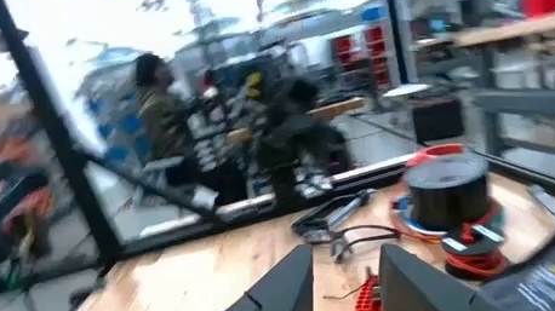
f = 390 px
<question>The red bit holder @ (367,299) on the left side of the tool? Yes or no?</question>
<answer>No</answer>
<question>What forward advance puts the fingertips level with the red bit holder @ (367,299), in m?</question>
<answer>0.249 m</answer>
<question>In the hand cam, gripper up or down to aim squarely at the red bit holder @ (367,299)?</question>
<answer>Down</answer>
